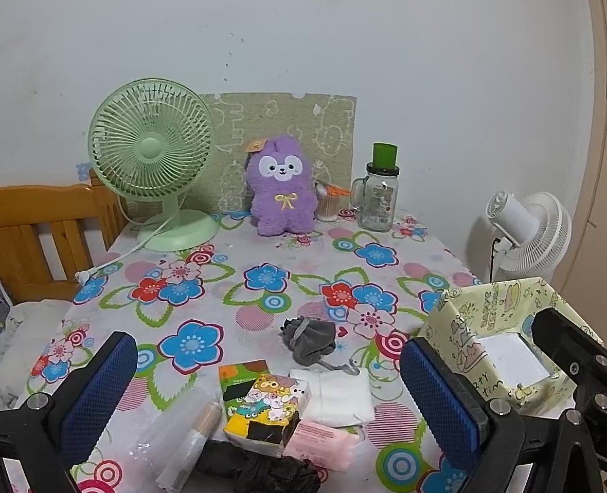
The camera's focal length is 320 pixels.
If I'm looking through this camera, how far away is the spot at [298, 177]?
64.5 cm.
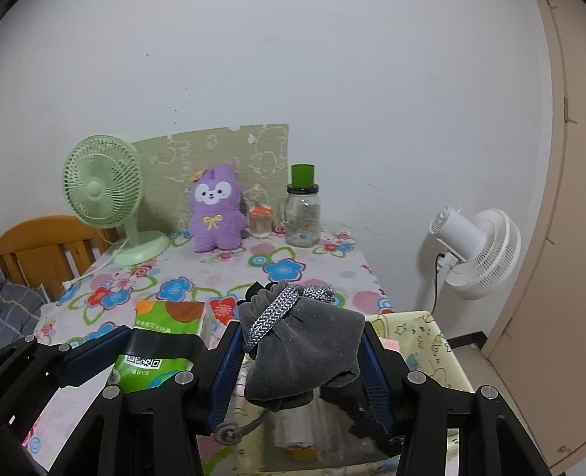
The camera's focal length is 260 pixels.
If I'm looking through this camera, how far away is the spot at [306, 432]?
17.3 cm.
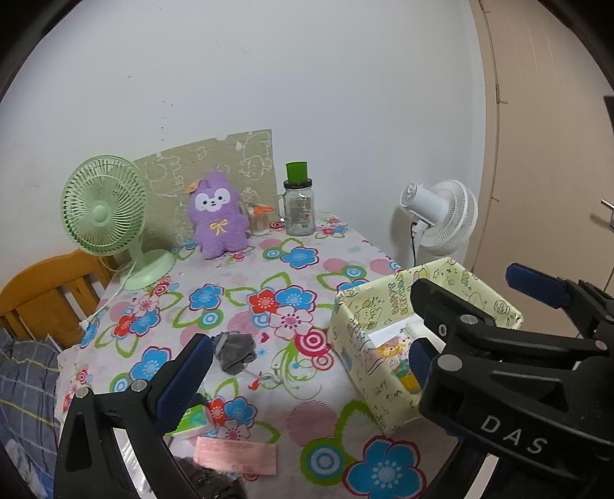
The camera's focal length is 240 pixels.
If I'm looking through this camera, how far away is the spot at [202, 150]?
53.3 cm.
